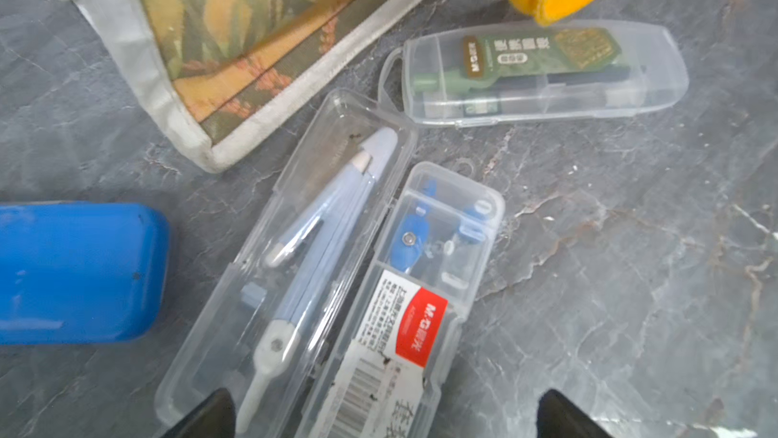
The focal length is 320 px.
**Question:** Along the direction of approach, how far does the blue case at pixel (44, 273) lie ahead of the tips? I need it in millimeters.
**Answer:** 37 mm

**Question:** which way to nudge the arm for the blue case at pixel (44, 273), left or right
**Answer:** left

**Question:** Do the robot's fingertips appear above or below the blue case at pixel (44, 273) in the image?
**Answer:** below

